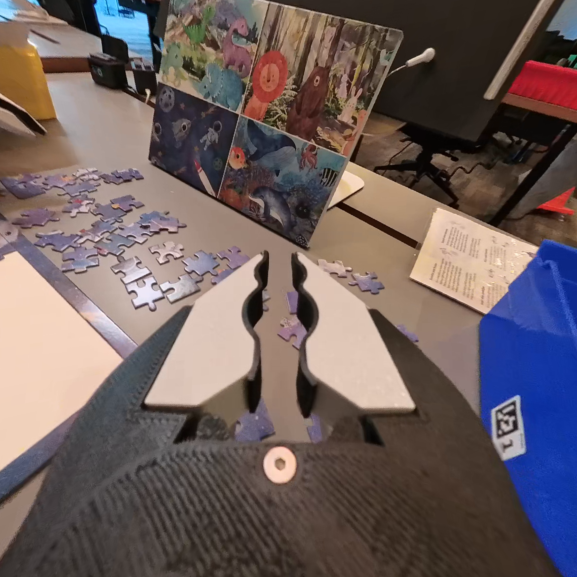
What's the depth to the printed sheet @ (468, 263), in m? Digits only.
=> 0.371
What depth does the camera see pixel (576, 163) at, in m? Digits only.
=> 1.436
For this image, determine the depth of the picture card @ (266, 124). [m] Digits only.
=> 0.314
